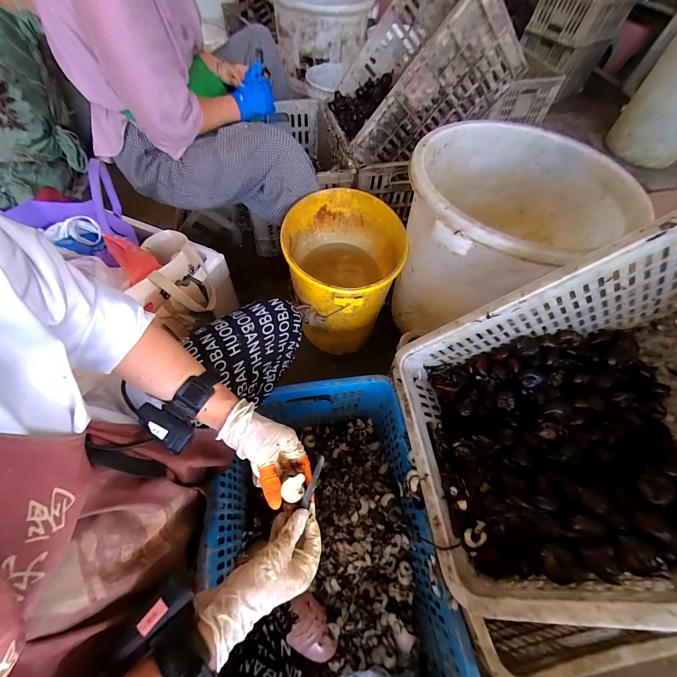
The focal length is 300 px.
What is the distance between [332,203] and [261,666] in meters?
0.882

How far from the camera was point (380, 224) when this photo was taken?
804 mm

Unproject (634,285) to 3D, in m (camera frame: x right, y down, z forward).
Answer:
(0.416, -0.074, 0.418)

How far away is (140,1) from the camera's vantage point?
2.184 ft

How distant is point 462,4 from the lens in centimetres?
55.6

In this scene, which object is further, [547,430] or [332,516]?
[332,516]

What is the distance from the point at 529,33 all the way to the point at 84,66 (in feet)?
5.415

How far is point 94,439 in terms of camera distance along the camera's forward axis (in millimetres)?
342

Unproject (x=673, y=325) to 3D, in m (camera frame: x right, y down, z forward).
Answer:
(0.573, -0.022, 0.508)

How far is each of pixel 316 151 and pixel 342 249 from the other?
0.547 meters

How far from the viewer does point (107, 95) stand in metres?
0.720

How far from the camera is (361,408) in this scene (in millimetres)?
683

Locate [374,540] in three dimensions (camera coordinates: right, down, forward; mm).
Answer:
(66, 371, 546)

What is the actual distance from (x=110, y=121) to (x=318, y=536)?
40.90 inches

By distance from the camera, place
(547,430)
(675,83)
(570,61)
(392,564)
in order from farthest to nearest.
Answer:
(570,61), (675,83), (392,564), (547,430)

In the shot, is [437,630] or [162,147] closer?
[437,630]

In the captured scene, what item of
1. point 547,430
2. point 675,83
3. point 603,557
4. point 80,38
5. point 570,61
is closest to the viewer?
point 603,557

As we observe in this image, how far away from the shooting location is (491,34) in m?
0.631

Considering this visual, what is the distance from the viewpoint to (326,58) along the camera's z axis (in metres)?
1.030

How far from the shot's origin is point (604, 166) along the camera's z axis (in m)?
0.620

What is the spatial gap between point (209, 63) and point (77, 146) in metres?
0.603

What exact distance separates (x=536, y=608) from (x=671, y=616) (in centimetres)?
10.7

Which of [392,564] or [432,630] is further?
[392,564]
